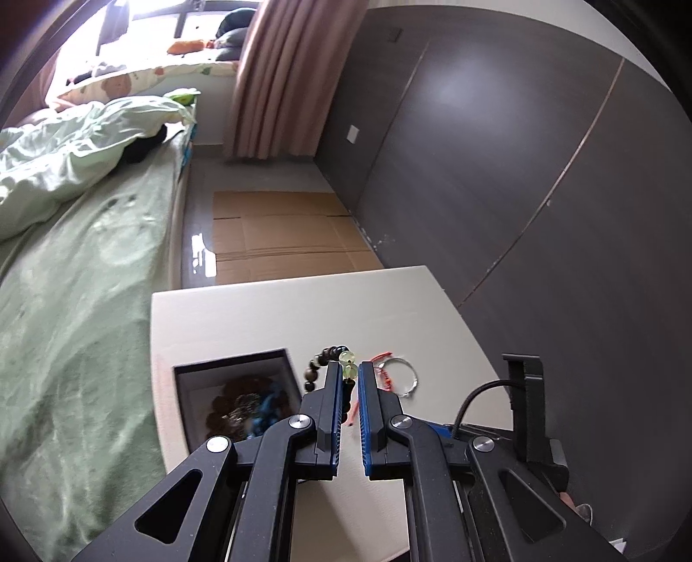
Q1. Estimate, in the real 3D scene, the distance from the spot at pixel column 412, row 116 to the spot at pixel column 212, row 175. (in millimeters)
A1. ~1074 mm.

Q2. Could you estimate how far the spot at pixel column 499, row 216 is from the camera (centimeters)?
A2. ~63.3 cm.

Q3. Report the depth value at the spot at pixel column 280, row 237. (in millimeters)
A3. ~1064 mm.

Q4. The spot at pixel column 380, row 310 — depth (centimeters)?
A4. ~36.8 cm.

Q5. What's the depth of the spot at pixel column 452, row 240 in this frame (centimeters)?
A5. ~80.2 cm.

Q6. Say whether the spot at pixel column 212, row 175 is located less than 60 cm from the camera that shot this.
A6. No.

